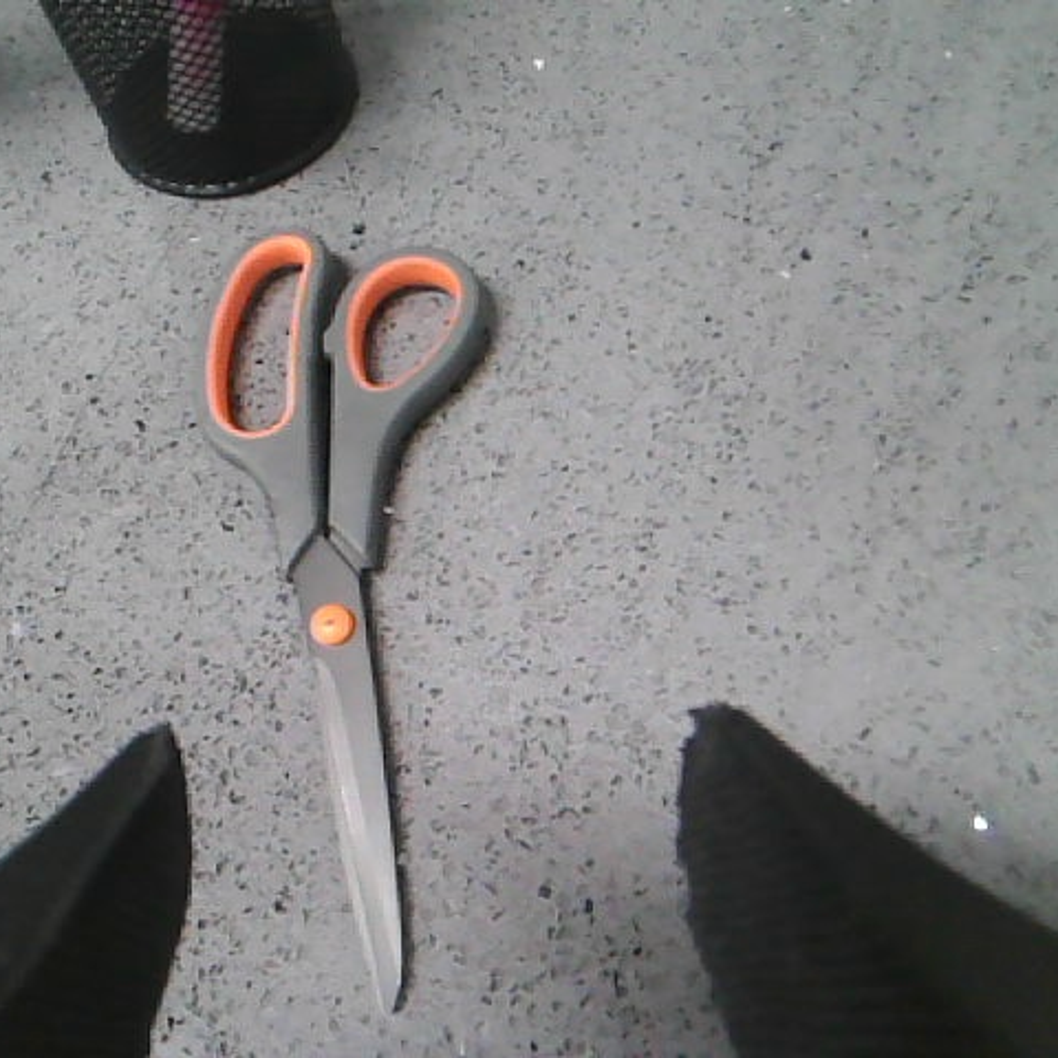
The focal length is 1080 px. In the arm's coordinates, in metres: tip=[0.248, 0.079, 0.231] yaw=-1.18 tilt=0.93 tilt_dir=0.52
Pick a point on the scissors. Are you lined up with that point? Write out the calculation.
Scissors: pixel (322, 463)
Where the gripper would land if it went straight down: (549, 974)
Gap right in the image ≈ -0.045 m
Gap up in the image ≈ 0.118 m
Image right, in the arm's axes = (cos(yaw), sin(yaw)) = (cos(-1.18), sin(-1.18)) = (0.381, -0.925)
Image up, in the arm's axes = (-sin(yaw), cos(yaw)) = (0.925, 0.381)
Move = gap right × image right + gap up × image up = -0.045 × (0.381, -0.925) + 0.118 × (0.925, 0.381) = (0.092, 0.087) m
New position = tip + move = (0.248, 0.079) + (0.092, 0.087) = (0.340, 0.166) m
Length of the move = √(0.092² + 0.087²) = 0.127 m
Lined up (within 0.02 m)? 0.127 ≥ 0.02, so no
